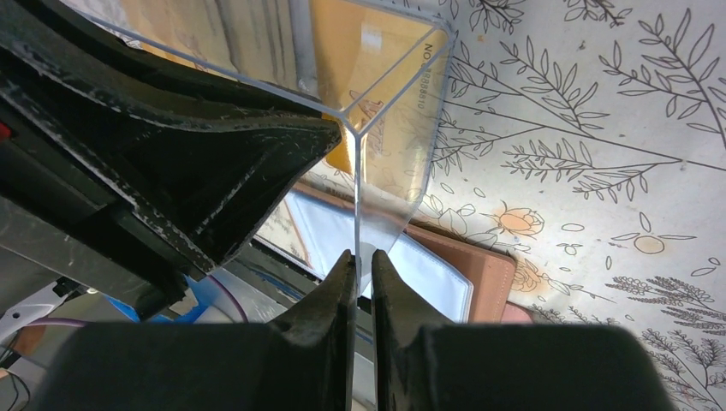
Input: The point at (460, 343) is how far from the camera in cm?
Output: 3.2 centimeters
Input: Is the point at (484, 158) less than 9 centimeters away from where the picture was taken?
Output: No
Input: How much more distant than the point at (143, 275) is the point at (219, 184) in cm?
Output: 2.2 centimeters
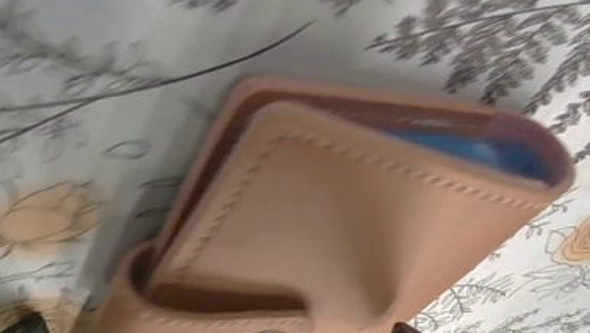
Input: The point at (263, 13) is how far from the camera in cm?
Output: 10.1 centimeters
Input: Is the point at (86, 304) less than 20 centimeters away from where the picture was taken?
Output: Yes
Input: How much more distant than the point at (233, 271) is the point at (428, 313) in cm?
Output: 9.4 centimeters
